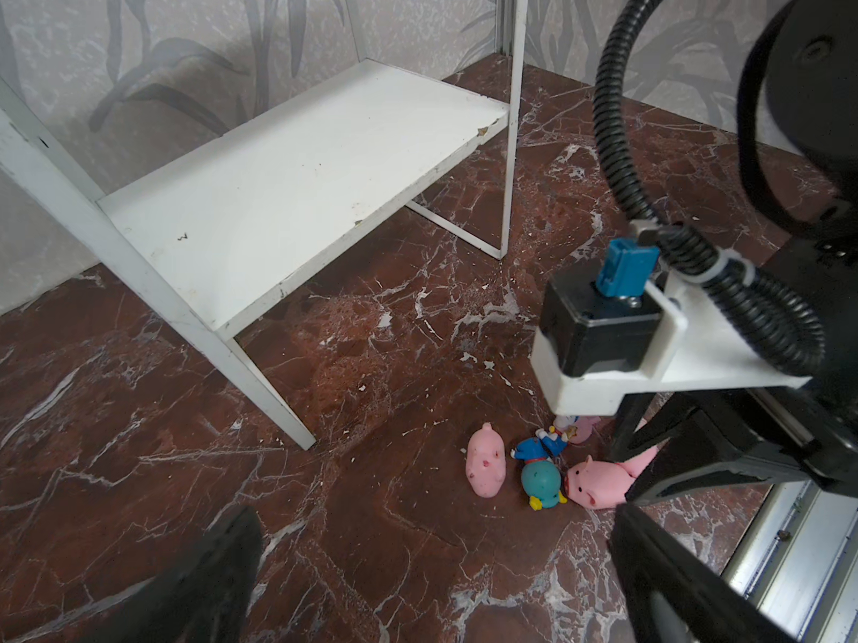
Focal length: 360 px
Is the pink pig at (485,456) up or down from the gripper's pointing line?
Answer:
Down
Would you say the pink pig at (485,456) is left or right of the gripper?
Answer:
Right
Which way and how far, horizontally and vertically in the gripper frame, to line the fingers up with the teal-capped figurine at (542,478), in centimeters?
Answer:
8.3 cm to the right; 13.4 cm down
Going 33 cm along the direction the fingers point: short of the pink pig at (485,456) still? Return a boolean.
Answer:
False
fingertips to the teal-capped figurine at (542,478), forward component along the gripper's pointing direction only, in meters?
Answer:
Approx. 0.130 m
